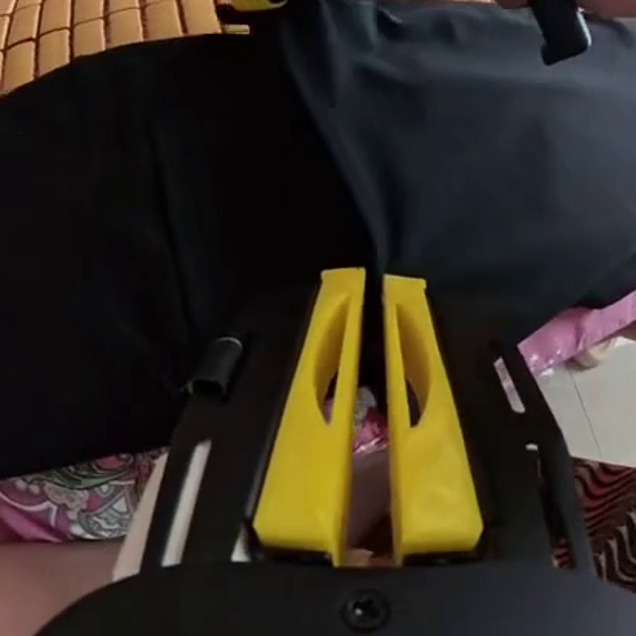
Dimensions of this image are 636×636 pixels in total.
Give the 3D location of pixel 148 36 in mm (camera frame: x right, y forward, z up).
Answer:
(-127, 257, 193)

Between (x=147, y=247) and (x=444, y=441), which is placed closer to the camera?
(x=444, y=441)

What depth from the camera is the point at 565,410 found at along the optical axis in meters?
0.867

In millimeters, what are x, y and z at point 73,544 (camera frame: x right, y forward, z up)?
(-146, 219, -133)

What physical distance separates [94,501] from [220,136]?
0.212 m

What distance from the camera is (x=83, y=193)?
212mm

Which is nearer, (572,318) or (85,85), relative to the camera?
(85,85)

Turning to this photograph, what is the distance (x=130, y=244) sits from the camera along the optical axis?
211 millimetres

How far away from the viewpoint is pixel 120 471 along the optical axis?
215mm

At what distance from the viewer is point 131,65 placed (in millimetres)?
227

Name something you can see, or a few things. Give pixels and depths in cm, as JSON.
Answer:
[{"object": "black pants", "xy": [100, 256], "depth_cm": 20.9}]

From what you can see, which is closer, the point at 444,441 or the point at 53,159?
the point at 444,441

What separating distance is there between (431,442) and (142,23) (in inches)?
13.17

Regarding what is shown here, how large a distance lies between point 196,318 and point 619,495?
0.410 meters

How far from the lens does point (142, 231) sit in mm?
212

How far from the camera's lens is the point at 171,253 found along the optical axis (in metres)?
0.212

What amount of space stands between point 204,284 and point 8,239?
11.6 centimetres

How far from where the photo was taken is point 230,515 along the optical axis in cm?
6.8
